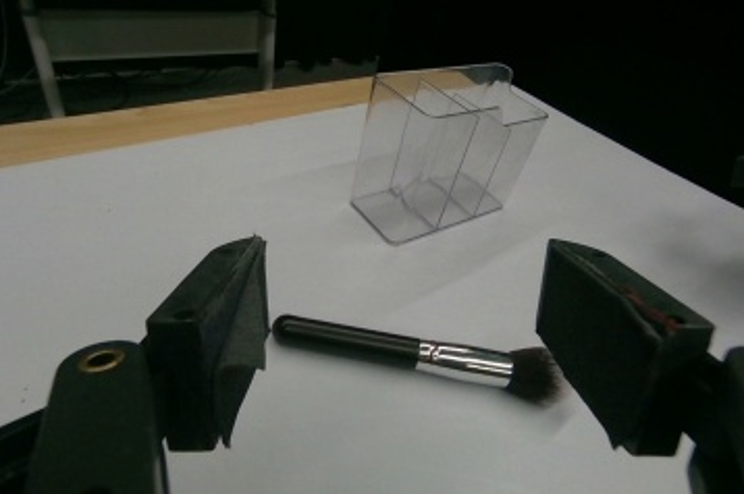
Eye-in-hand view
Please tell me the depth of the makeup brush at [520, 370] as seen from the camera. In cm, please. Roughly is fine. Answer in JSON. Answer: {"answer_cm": 24}
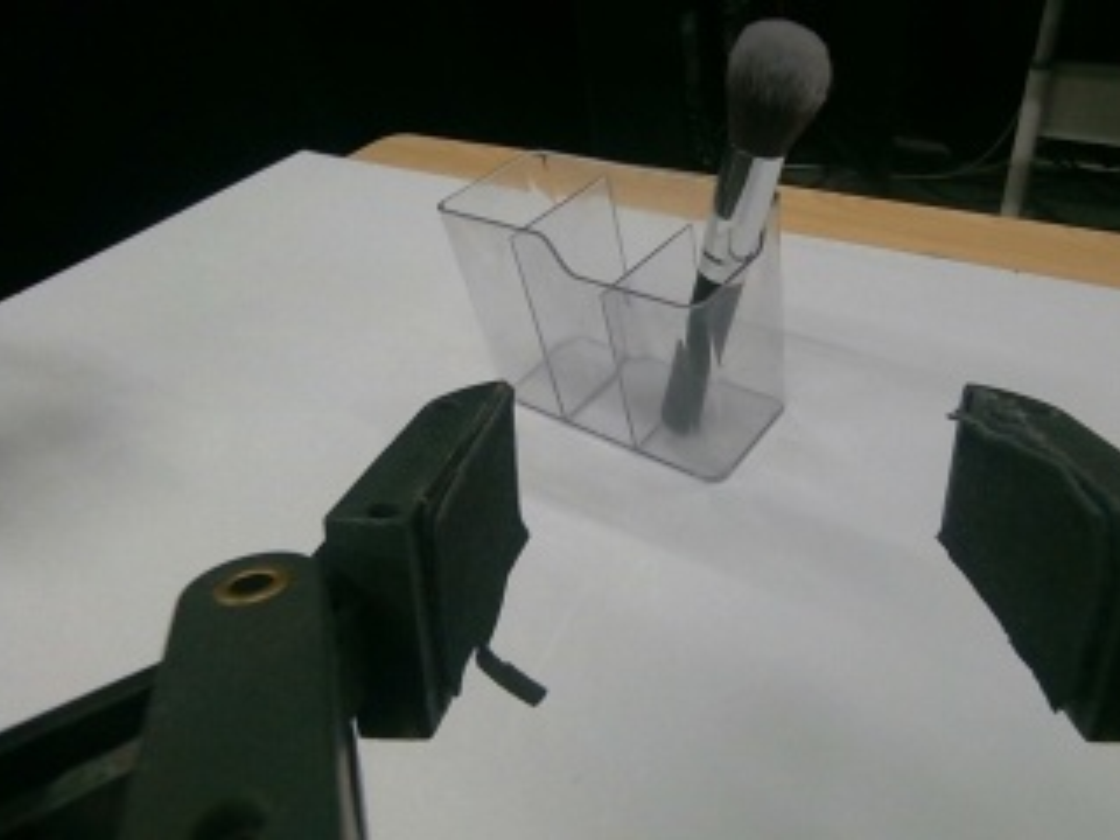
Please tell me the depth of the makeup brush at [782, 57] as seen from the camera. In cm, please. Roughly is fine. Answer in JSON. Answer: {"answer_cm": 22}
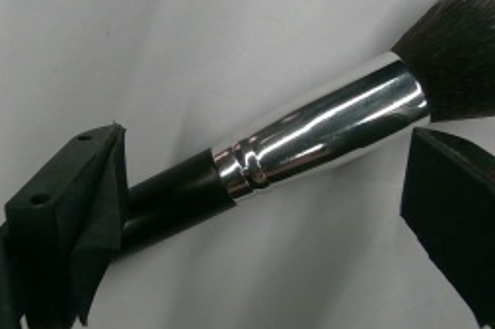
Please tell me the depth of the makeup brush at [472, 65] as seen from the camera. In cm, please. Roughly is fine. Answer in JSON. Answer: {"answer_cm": 9}
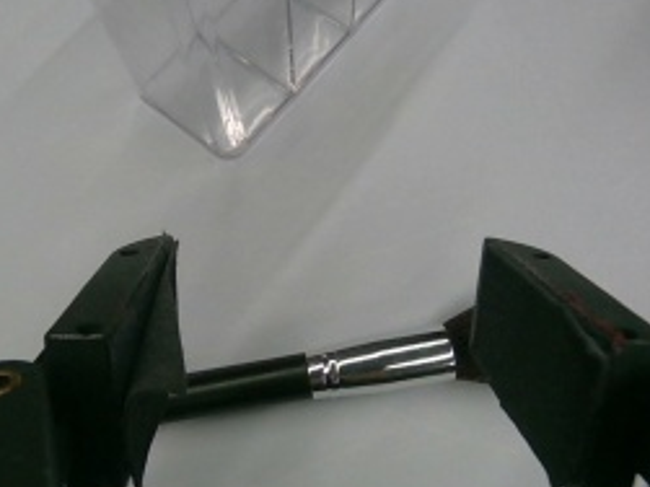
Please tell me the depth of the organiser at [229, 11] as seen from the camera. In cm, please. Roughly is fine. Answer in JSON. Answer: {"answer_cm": 17}
